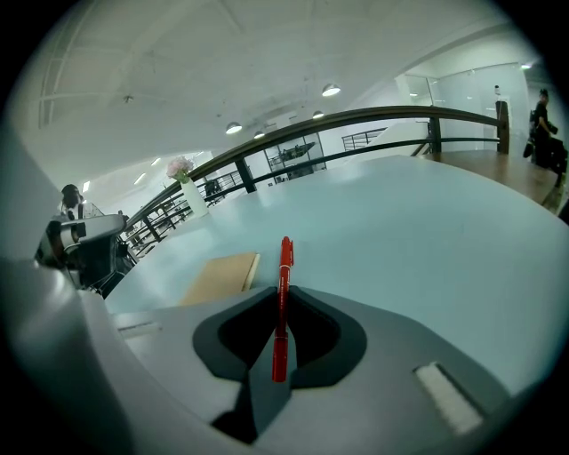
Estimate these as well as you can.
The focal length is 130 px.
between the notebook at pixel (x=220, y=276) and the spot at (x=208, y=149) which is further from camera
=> the spot at (x=208, y=149)
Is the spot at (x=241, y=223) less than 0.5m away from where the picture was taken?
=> yes
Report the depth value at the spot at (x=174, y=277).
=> 22.3cm
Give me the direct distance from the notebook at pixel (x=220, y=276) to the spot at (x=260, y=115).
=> 687.3cm
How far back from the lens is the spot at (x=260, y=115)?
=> 494.3cm
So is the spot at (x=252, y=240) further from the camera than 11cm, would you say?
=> yes
